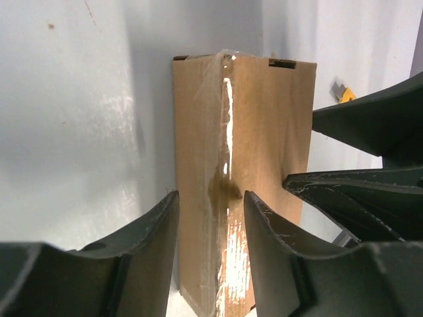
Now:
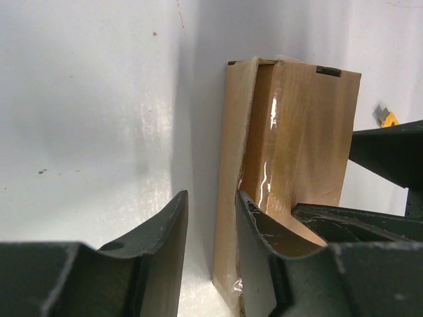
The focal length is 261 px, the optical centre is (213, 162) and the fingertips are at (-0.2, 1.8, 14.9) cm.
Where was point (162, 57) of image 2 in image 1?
[69, 56]
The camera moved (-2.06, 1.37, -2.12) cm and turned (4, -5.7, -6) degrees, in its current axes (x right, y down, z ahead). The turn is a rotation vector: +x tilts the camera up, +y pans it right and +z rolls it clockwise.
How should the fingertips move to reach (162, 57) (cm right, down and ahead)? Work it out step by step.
Same point in image 1: (69, 56)
Lens distortion: small
With the camera's turn undone = (69, 56) rotated by (-4, 5.7, 6) degrees = (114, 69)
Parallax in x = 114 - 162 = -48 px
Pixels from centre = 114 - 213 = -99 px
Depth = (focal length * move right - pixels from centre * move ahead) / parallax = (261 * (-2.06) - (-99) * (-2.12)) / (-48) = (-537.66 - 209.88) / (-48) = -747.54 / (-48) = 15.6 cm
Right of the camera = (x - centre x) * depth / focal length = (162 - 213) * 15.6 / 261 = -3.0 cm
Down from the camera = (y - centre y) * depth / focal length = (57 - 162) * 15.6 / 261 = -6.3 cm
Offset = (right, down, depth) - fingertips = (-3.0, -6.3, 15.6) - (-0.2, 1.8, 14.9) = (-2.8, -8.1, 0.7) cm
Between the fingers? no
